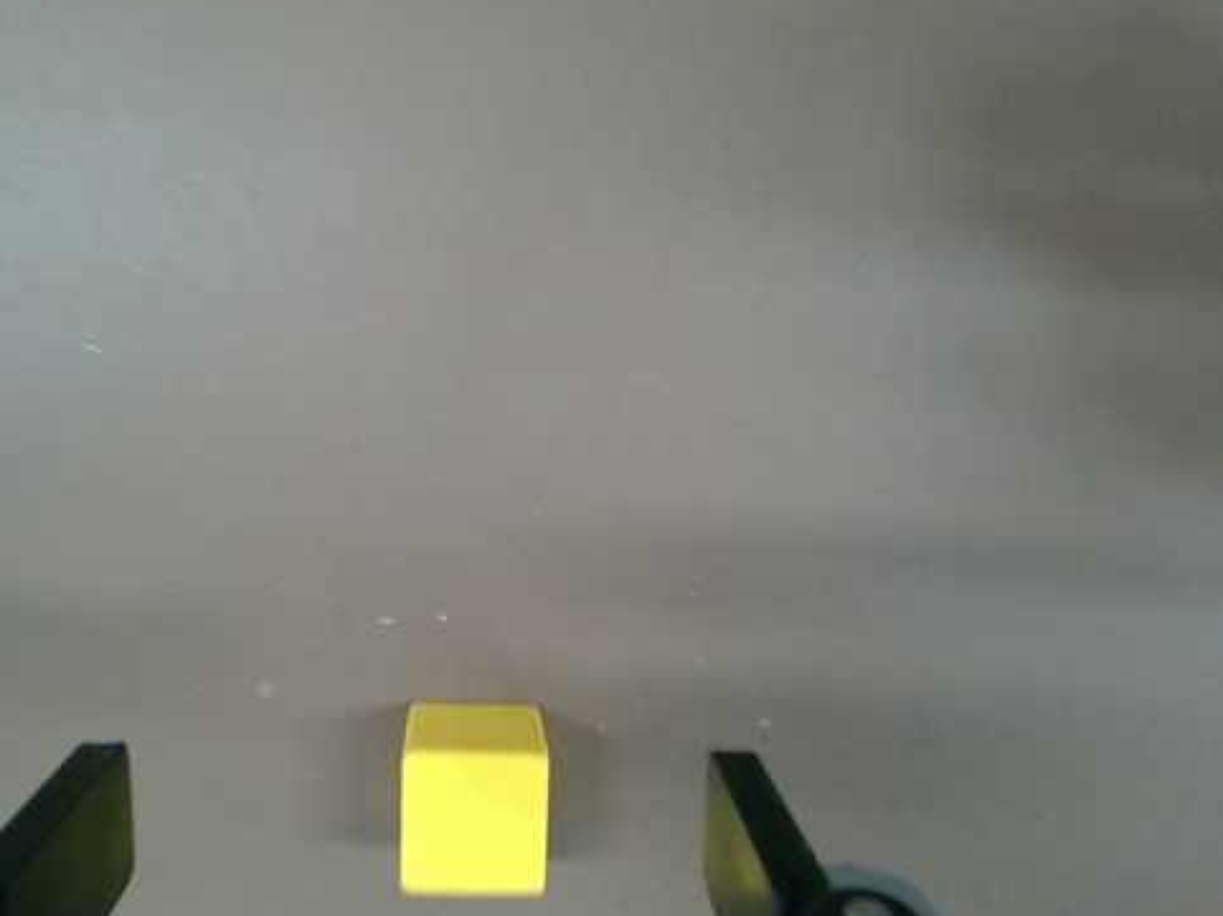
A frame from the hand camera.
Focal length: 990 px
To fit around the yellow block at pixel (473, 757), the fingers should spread 49 millimeters.
